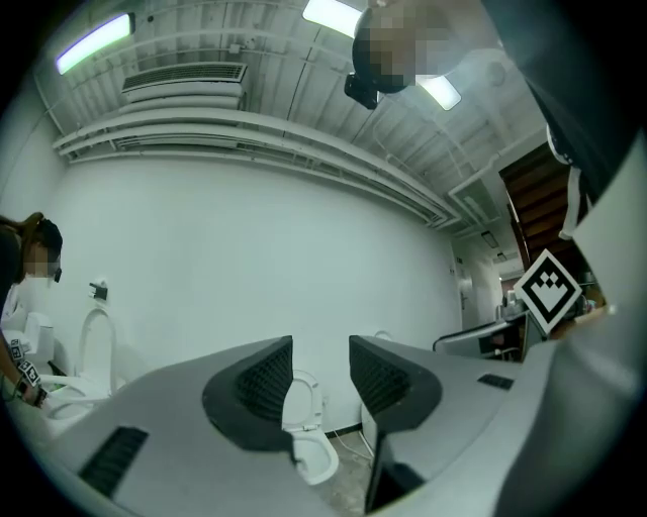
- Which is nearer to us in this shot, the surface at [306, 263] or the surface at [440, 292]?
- the surface at [306, 263]
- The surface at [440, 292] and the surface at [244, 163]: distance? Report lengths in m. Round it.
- 3.0 meters
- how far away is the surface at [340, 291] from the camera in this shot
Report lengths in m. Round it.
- 1.3 meters
